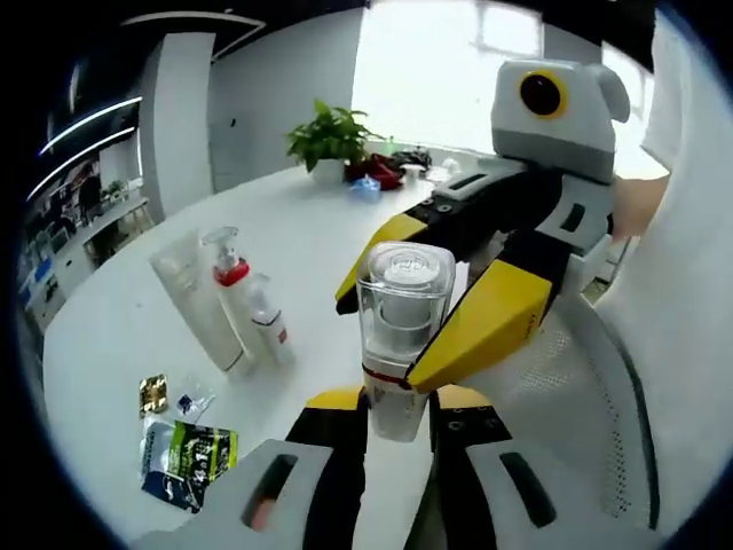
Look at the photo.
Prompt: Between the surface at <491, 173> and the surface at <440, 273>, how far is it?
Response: Close to 8.4 cm.

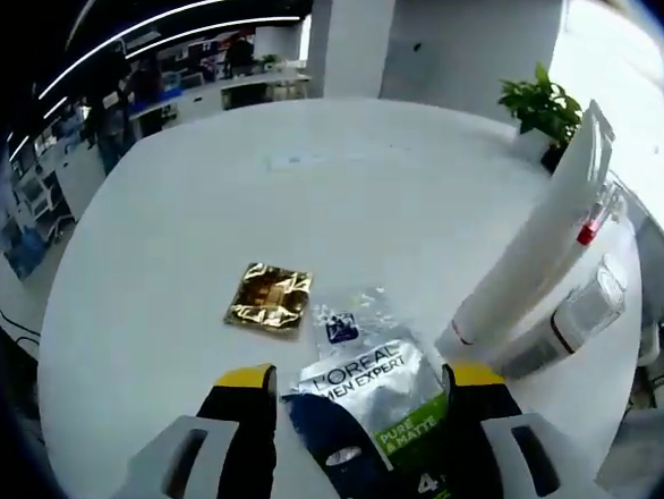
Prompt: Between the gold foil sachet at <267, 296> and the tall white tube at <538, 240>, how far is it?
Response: Close to 18.7 cm.

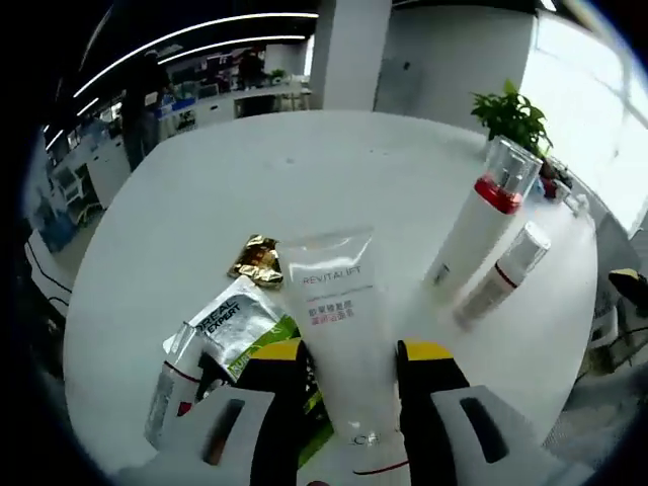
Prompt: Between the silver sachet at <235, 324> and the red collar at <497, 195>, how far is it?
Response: Close to 23.7 cm.

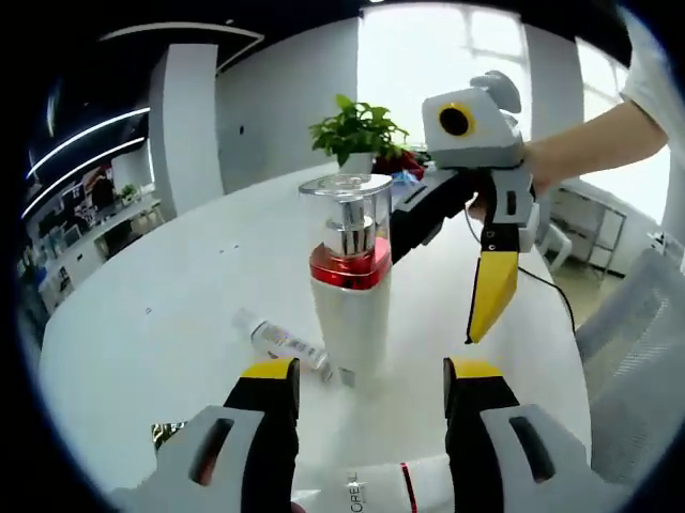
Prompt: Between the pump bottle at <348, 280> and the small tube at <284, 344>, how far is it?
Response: Close to 12.2 cm.

